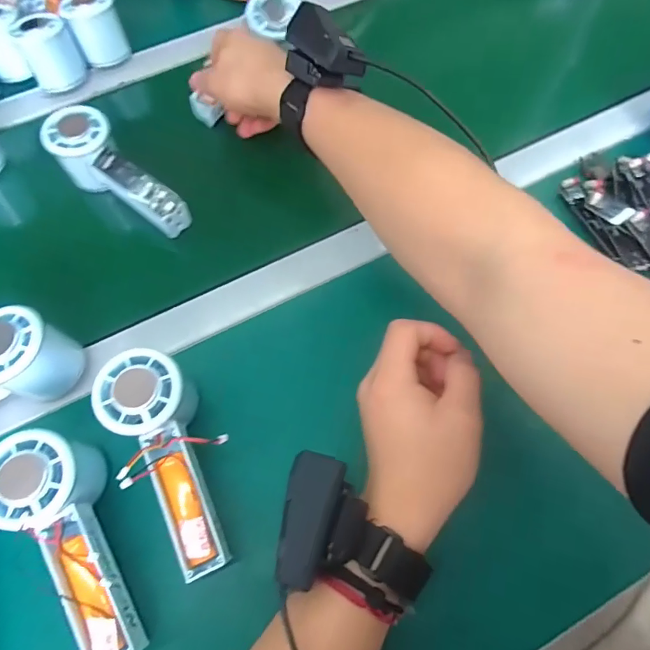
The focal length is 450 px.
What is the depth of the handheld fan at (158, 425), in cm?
31.7
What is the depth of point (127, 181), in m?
0.392
